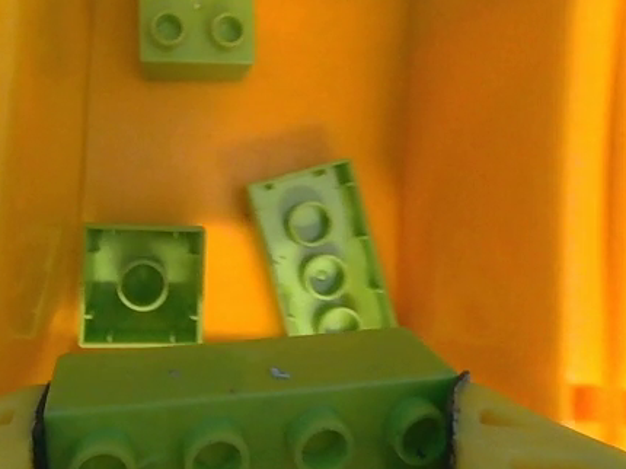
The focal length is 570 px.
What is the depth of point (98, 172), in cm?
16.8
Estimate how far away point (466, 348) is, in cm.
13.5
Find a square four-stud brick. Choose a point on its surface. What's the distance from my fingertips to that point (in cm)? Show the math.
Where the fingertips would meet: pixel (244, 424), depth ≈ 9.3 cm
Square four-stud brick: pixel (197, 13), depth ≈ 15.4 cm
Ahead = object depth - fingertip depth = 15.4 - 9.3 = 6.1 cm
Right of the fingertips ≈ -1.2 cm
Down from the fingertips ≈ -8.9 cm
Distance = √(ahead² + right² + down²) = √(6.1² + (-1.2)² + (-8.9)²) = 10.9 cm
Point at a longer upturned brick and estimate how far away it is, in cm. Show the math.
Location: (323, 249)
Opposite edges: (272, 267), (370, 240)
Span in the image = √((370 - 272)² + (267 - 240)²) = 102 px
Physical span ≈ 3.0 cm
Depth = focal length × physical span / span in the image = 570 × 3.0 / 102 = 16.8 cm
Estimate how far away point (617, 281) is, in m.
0.10
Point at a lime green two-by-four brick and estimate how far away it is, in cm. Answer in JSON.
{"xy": [245, 414], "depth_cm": 7.8}
